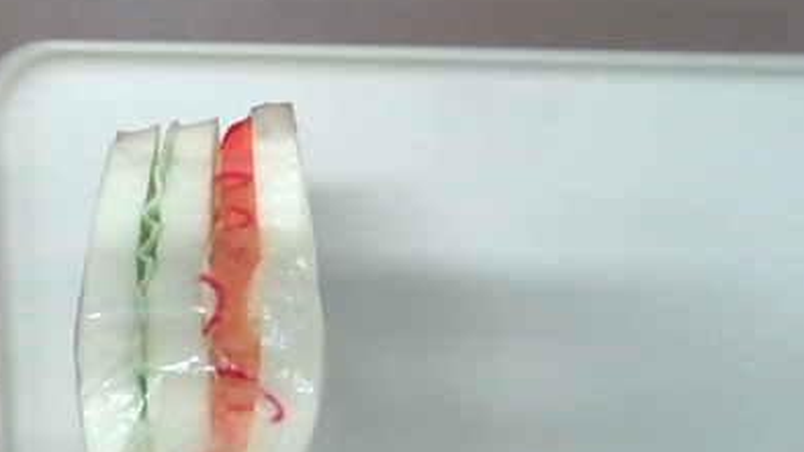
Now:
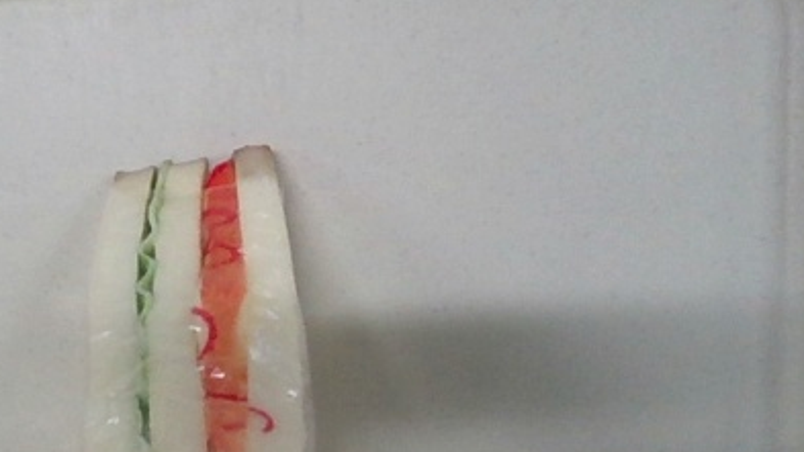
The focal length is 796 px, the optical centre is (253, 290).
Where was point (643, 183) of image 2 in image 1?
[776, 246]
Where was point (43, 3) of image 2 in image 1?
[379, 81]
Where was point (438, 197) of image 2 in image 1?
[634, 242]
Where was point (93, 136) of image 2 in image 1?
[401, 177]
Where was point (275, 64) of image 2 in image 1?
[535, 140]
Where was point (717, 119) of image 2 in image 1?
out of view
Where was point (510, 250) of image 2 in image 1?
[677, 283]
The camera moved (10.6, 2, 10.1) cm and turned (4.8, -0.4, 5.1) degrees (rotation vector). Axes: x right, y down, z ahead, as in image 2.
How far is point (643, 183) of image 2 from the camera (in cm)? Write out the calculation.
Match in image 1: (776, 246)
Lens distortion: small
Corrected for the turn = (776, 246) rotated by (-4.8, 0.4, -5.1) degrees = (779, 266)
Parallax in x = 779 - 643 = 136 px
Pixels from centre = 779 - 253 = 526 px
Depth = (focal length * move right - pixels from centre * move ahead) / parallax = (796 * 10.6 - 526 * 10.1) / 136 = (8437.6 - 5312.6) / 136 = 3125 / 136 = 23.0 cm
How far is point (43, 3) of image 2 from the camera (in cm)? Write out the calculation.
Match in image 1: (379, 81)
Lens distortion: small
Corrected for the turn = (379, 81) rotated by (-4.8, 0.4, -5.1) degrees = (366, 140)
Parallax in x = 366 - 43 = 323 px
Pixels from centre = 366 - 253 = 113 px
Depth = (focal length * move right - pixels from centre * move ahead) / parallax = (796 * 10.6 - 113 * 10.1) / 323 = (8437.6 - 1141.3) / 323 = 7296.3 / 323 = 22.6 cm
